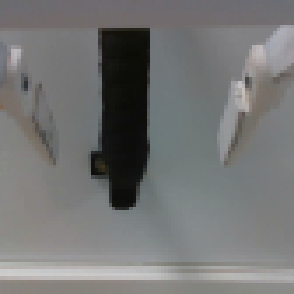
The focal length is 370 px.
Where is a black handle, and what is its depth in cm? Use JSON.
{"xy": [124, 110], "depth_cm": 21.4}
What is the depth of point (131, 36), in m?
0.199
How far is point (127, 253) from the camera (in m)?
0.334
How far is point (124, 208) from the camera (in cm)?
24.4
